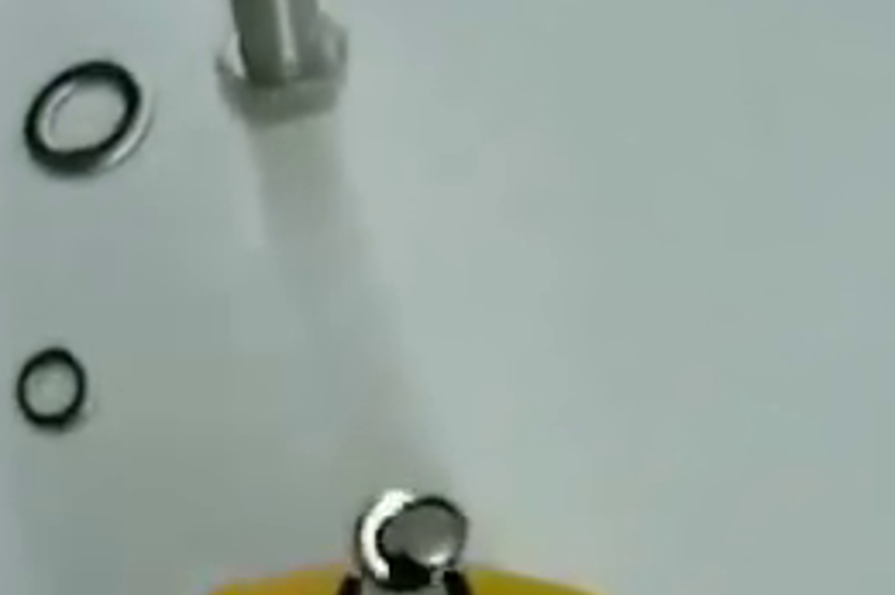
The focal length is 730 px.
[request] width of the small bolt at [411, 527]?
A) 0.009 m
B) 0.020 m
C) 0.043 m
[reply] B
